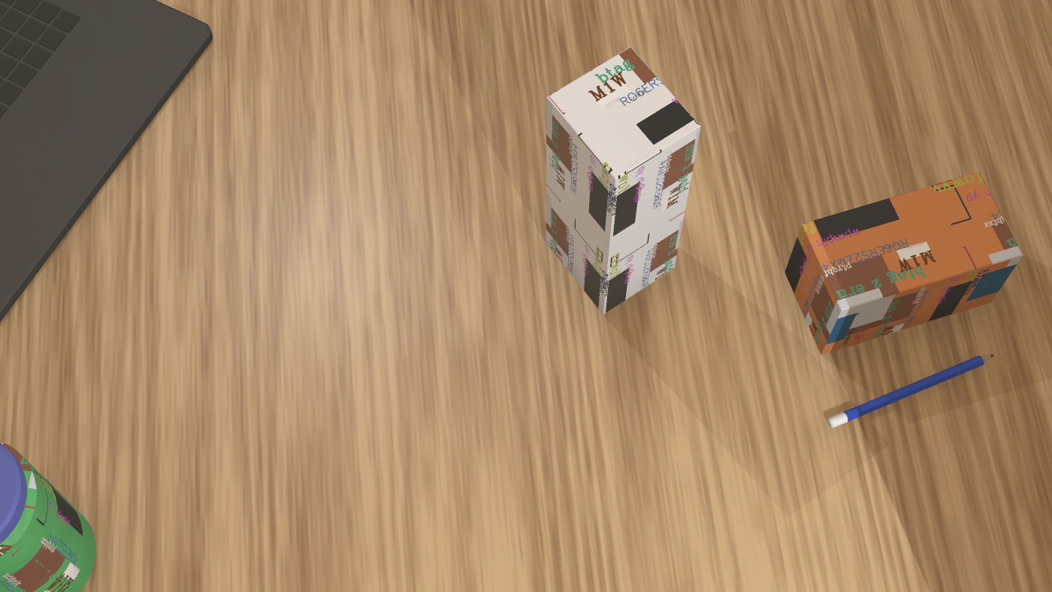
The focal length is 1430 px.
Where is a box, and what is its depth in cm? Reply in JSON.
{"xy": [901, 262], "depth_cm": 96.2}
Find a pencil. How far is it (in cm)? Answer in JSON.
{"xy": [907, 391], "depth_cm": 99.8}
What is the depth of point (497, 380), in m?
1.012
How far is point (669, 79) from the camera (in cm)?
111.8
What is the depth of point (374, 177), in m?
1.083
